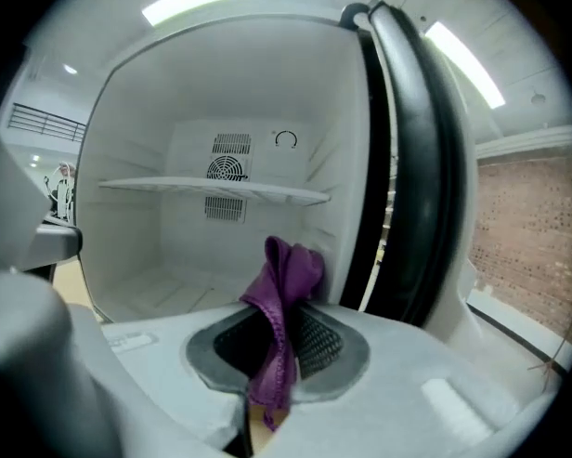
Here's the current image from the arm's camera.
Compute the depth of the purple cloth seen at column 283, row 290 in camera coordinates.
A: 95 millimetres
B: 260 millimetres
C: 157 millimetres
A
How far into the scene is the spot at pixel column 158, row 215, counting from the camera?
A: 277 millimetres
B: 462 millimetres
A
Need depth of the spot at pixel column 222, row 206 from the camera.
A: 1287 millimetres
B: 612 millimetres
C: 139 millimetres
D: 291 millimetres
D
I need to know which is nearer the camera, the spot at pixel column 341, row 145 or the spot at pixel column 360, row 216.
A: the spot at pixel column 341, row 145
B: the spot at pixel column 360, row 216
B
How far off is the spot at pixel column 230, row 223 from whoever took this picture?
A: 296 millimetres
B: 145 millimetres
A
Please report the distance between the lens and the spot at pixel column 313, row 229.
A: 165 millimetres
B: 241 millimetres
A
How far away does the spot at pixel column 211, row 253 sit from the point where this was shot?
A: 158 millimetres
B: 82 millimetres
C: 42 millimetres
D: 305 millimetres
D
